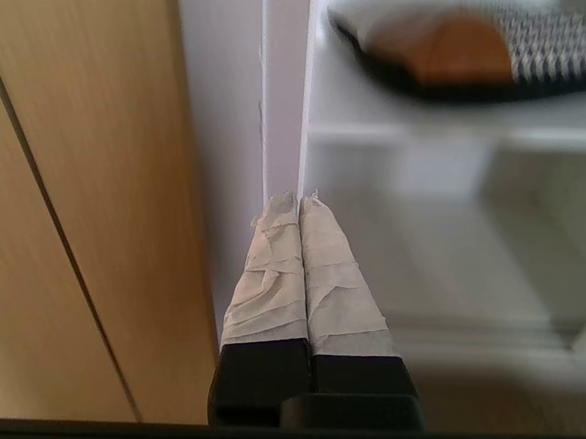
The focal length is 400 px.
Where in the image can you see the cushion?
(475,51)

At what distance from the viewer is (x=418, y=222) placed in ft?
3.728

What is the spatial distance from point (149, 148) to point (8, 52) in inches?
4.73

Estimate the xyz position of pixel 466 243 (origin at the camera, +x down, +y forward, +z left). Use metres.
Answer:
(0.064, 1.076, -0.450)

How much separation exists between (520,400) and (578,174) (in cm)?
57.9

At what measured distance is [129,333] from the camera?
1.539 ft

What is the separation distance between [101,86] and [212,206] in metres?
0.260

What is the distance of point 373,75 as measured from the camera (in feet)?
2.328

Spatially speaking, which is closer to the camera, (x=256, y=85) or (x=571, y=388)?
(x=256, y=85)

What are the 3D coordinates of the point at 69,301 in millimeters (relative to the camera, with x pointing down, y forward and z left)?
(92, 420, 250)

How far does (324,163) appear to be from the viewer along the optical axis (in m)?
1.139

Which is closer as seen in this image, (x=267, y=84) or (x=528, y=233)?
(x=267, y=84)

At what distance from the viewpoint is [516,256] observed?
3.431 ft

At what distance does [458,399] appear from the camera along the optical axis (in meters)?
0.826

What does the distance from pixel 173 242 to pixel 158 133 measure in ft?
0.392

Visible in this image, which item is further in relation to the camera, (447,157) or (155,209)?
(447,157)

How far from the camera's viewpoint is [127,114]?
0.309m

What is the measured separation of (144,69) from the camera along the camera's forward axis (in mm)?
292
